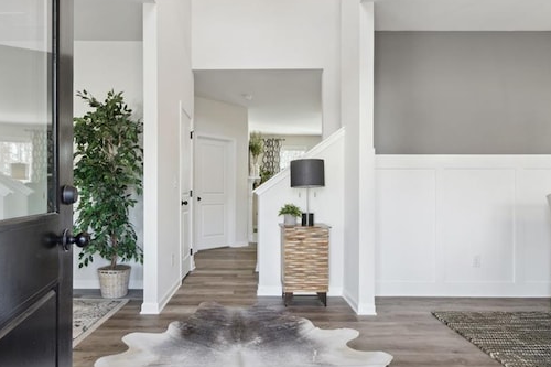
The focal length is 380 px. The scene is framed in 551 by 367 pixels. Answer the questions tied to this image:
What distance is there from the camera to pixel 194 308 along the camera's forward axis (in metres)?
3.29

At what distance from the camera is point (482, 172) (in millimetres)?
3862

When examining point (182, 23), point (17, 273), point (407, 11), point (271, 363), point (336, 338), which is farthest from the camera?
point (182, 23)

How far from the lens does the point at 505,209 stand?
3.85m

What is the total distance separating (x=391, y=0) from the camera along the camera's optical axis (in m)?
3.33

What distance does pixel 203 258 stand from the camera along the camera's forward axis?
5.80m

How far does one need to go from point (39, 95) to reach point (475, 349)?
2778 millimetres

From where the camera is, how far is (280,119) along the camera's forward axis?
8.04 metres

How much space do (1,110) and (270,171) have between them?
9.08 meters

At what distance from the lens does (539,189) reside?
386 cm

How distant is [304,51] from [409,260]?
2.76 m

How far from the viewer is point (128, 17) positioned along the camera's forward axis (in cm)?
344

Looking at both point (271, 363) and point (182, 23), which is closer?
point (271, 363)

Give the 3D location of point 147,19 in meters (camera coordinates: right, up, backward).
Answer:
(-1.09, 1.39, -3.23)

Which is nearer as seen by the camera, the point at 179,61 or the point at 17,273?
the point at 17,273

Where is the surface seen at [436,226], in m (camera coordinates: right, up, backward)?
(1.59, -0.43, -3.84)

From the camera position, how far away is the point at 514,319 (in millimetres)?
3139

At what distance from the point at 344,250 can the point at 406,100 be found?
5.39ft

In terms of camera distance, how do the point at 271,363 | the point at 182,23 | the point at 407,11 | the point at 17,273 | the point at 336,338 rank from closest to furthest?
the point at 17,273 → the point at 271,363 → the point at 336,338 → the point at 407,11 → the point at 182,23

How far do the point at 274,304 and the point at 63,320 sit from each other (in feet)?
8.57

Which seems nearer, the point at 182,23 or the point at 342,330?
the point at 342,330

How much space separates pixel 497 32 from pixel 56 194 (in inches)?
173

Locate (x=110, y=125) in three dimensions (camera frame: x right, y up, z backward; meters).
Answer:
(-1.53, 0.54, -3.49)
